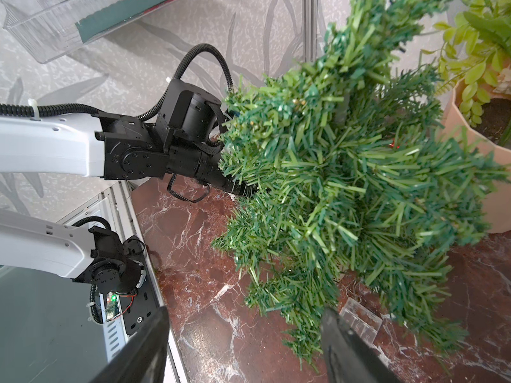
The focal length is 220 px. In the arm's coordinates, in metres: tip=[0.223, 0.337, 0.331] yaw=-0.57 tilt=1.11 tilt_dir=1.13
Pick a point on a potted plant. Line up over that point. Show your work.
Potted plant: at (496, 72)
Spot straight below the gripper: (295, 349)
Gap right in the image ~ 0.304 m
Gap up in the image ~ 0.265 m
Image right, in the arm's axes = (cos(yaw), sin(yaw)) = (cos(-0.57), sin(-0.57)) = (0.842, -0.540)
Image up, in the arm's axes = (-sin(yaw), cos(yaw)) = (0.540, 0.842)
Move = gap right * image right + gap up * image up = 0.304 * (0.842, -0.540) + 0.265 * (0.540, 0.842) = (0.399, 0.059) m
New position = tip + move = (0.223, 0.337) + (0.399, 0.059) = (0.622, 0.396) m
Length of the move = sqrt(0.399**2 + 0.059**2) = 0.403 m
Already lined up (within 0.02 m)? 0.403 >= 0.02, so no
